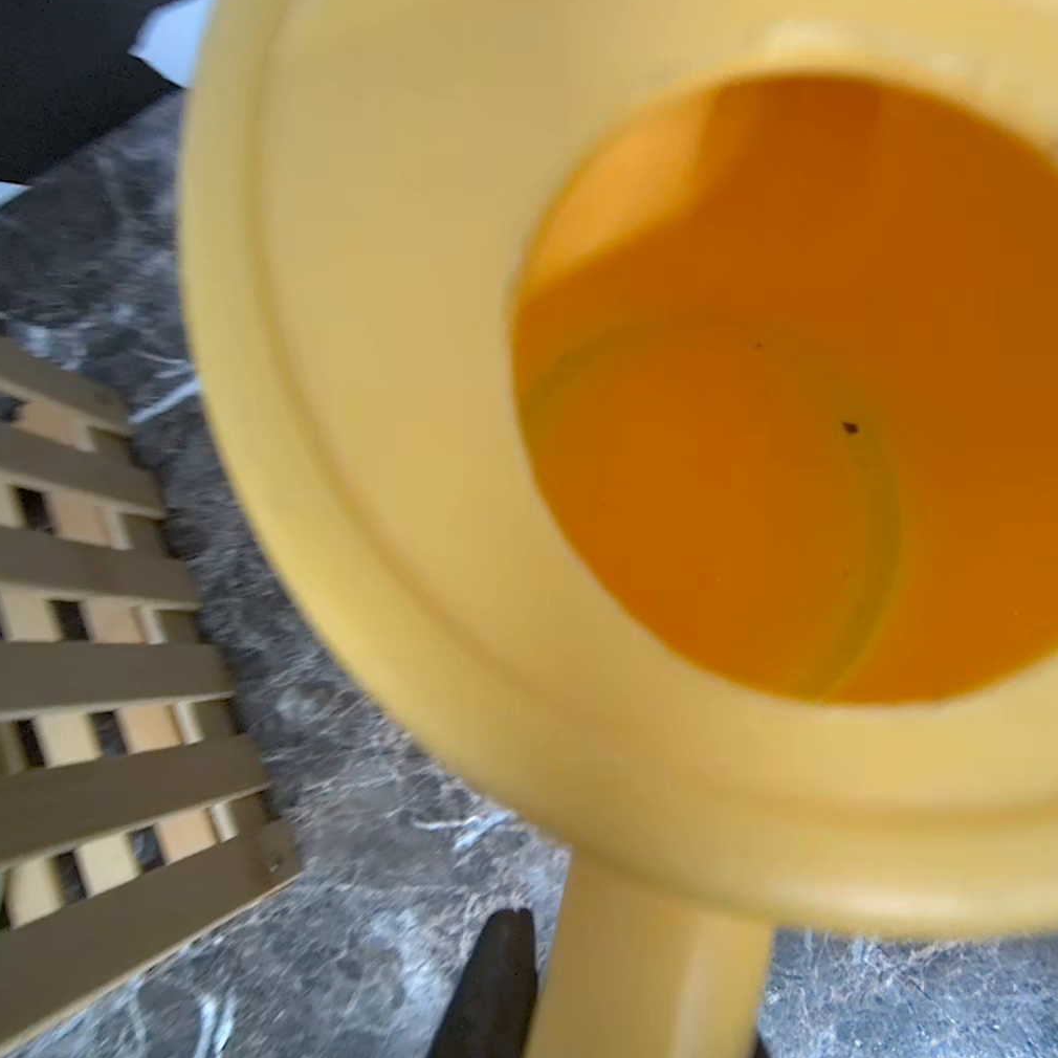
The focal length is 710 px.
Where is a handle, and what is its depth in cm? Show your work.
Position in the image: (642, 1040)
Edges: (540, 997), (752, 1049)
Span in the image = sqrt((752 - 540)^2 + (1049 - 997)^2) = 218 px
Physical span ≈ 1.8 cm
Distance = focal length * physical span / span in the image = 710 * 1.8 / 218 = 5.9 cm
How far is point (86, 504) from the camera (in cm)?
27.4
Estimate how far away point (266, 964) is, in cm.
26.4
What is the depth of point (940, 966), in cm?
23.5
